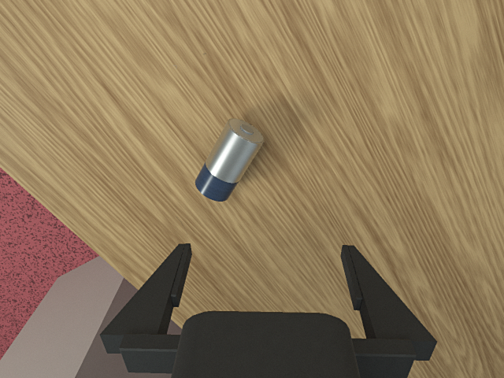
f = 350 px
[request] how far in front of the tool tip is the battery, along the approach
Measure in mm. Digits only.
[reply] 74
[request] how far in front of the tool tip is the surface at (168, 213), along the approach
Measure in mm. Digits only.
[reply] 101
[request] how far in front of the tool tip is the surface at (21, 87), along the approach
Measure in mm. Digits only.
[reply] 104
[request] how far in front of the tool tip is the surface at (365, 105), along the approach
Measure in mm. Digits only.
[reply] 97
